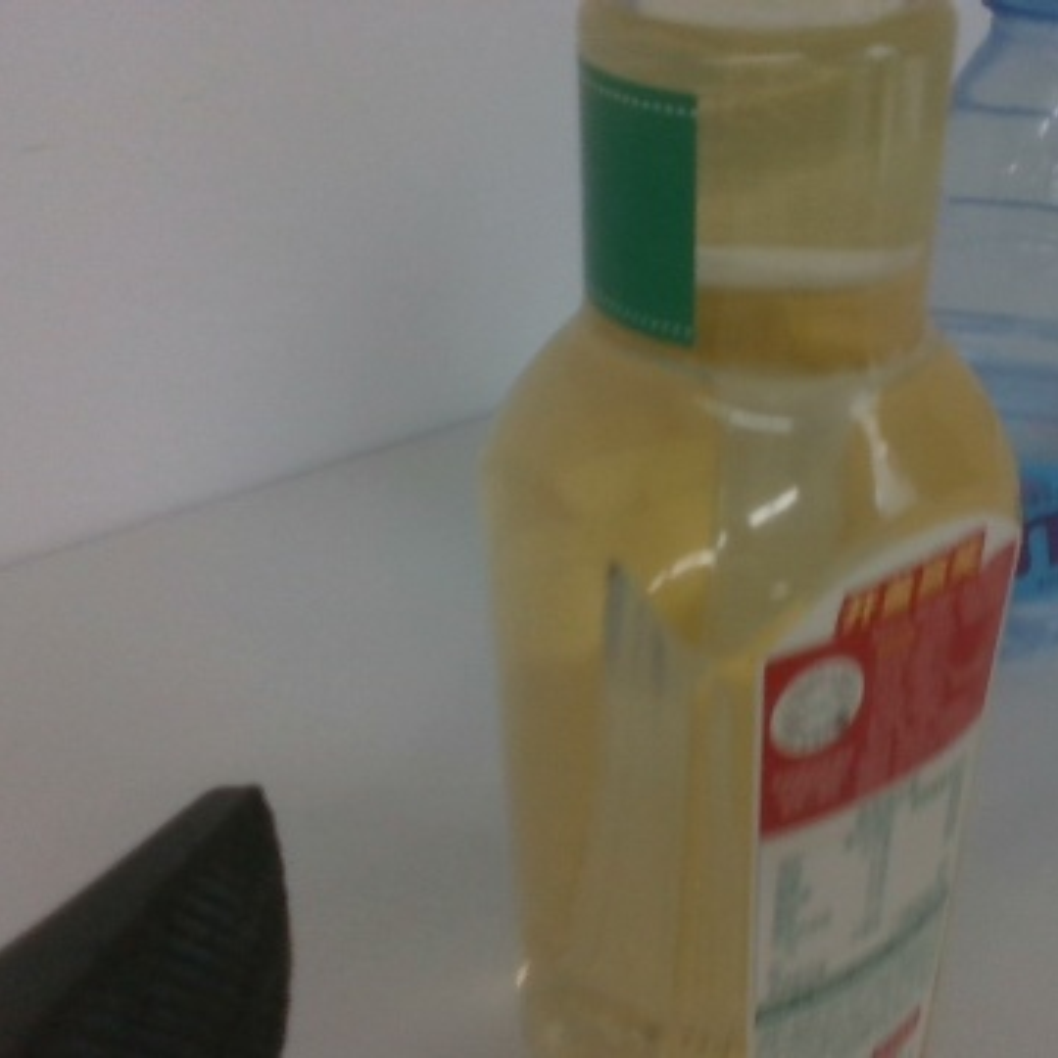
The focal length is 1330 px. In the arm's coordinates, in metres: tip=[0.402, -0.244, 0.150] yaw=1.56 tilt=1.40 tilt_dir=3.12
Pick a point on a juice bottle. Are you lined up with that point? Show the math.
Juice bottle: pixel (742, 648)
Where the gripper would land if it went straight down: below the image
Gap right in the image: about 0.008 m
Gap up in the image: about 0.049 m
Image right, in the arm's axes = (cos(yaw), sin(yaw)) = (cos(1.56), sin(1.56)) = (0.011, 1.000)
Image up, in the arm's axes = (-sin(yaw), cos(yaw)) = (-1.000, 0.011)
Move = gap right * image right + gap up * image up = 0.008 * (0.011, 1.000) + 0.049 * (-1.000, 0.011) = (-0.049, 0.009) m
New position = tip + move = (0.402, -0.244) + (-0.049, 0.009) = (0.353, -0.235) m
Length of the move = sqrt((-0.049)^2 + 0.009^2) = 0.050 m
Lined up (within 0.02 m)? 0.050 >= 0.02, so no
